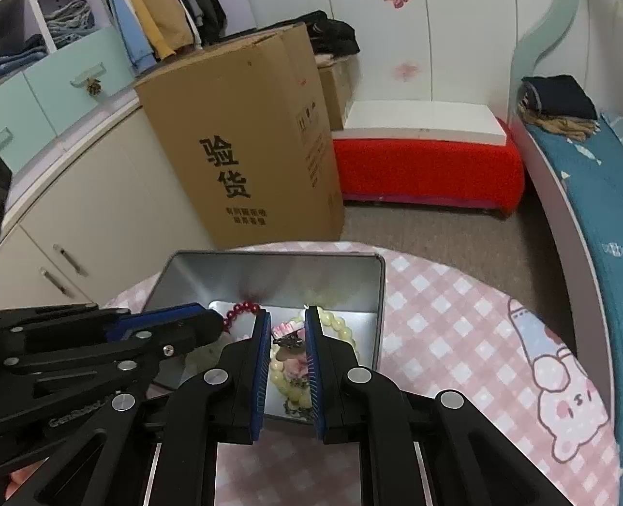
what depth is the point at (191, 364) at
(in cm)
20.2
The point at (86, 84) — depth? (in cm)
59.4
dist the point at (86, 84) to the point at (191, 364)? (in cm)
90.7
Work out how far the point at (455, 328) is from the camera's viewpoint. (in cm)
19.2
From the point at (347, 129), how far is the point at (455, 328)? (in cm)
102.7
